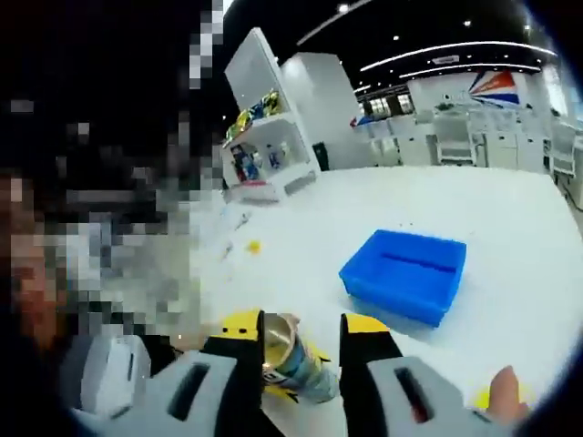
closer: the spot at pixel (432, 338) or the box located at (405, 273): The spot at pixel (432, 338)
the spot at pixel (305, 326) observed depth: 36.3 centimetres
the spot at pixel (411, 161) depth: 211.0 centimetres
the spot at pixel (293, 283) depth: 50.0 centimetres
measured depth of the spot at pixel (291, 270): 55.5 centimetres
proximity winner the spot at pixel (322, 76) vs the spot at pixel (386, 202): The spot at pixel (386, 202)
